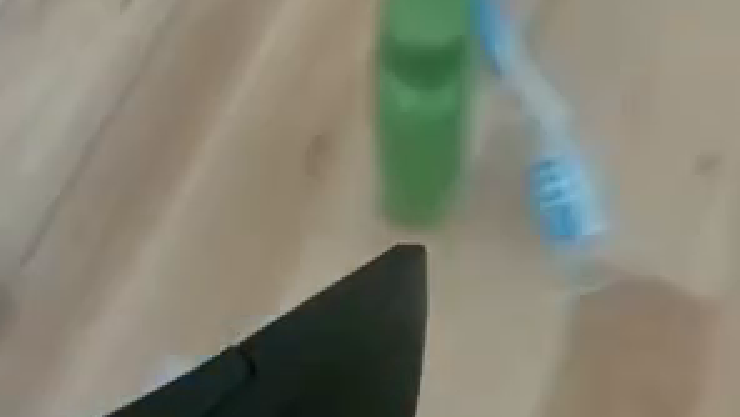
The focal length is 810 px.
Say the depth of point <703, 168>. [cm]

Close to 27.7cm.

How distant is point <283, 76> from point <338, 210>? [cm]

They're about 5.5cm apart.

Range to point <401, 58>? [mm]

Point <401, 58> sits about 196mm away.

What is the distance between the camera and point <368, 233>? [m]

About 0.275m from the camera.

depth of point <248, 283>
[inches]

About 10.7in.

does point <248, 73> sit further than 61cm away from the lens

nope

